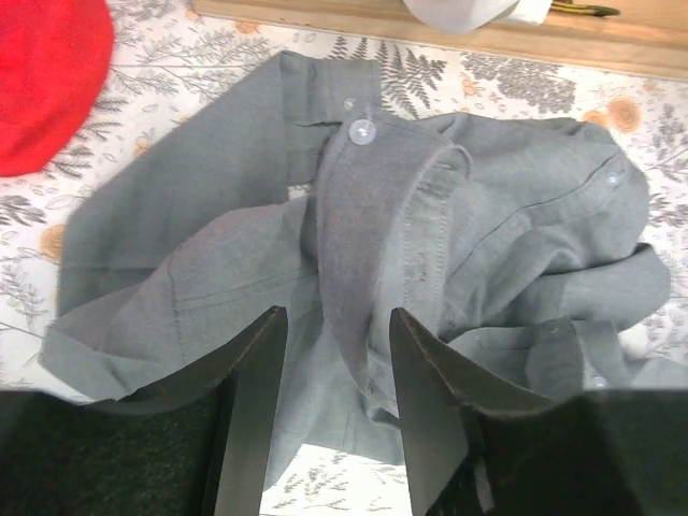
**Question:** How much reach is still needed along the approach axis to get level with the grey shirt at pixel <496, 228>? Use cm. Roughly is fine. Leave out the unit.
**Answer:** 15

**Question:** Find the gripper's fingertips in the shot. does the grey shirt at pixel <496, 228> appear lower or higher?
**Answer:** higher

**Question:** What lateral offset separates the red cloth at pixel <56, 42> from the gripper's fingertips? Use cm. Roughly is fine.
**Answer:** left by 20

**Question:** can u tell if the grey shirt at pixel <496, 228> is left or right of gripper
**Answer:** right

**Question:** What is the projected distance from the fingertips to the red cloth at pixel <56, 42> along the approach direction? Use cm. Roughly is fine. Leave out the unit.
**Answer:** 23

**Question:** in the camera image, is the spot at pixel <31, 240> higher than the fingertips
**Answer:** yes

